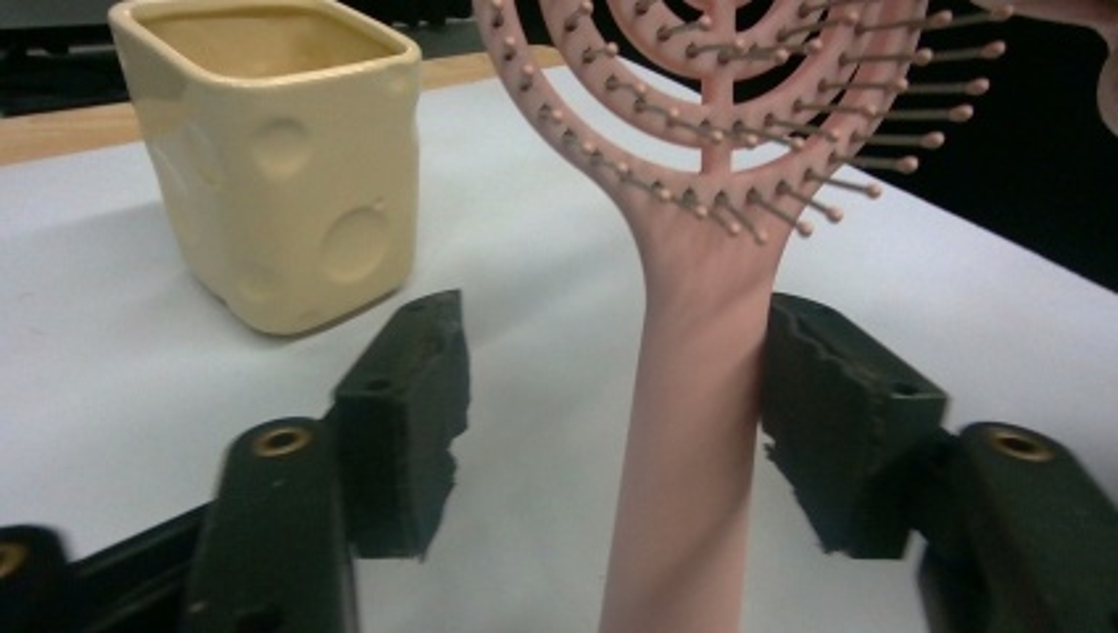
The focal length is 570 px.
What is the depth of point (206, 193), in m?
0.20
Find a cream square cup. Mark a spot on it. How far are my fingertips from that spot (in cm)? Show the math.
Where the fingertips would meet: at (607, 355), depth ≈ 11.4 cm
Cream square cup: at (272, 83), depth ≈ 17.1 cm
Ahead = object depth − fingertip depth = 17.1 − 11.4 = 5.7 cm
Right of the fingertips ≈ -9.5 cm
Down from the fingertips ≈ -7.8 cm
Distance = √(ahead² + right² + down²) = √(5.7² + (-9.5)² + (-7.8)²) = 13.5 cm
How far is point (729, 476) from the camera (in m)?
0.10
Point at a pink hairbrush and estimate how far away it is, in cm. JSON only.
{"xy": [839, 43], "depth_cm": 9.5}
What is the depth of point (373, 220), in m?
0.23
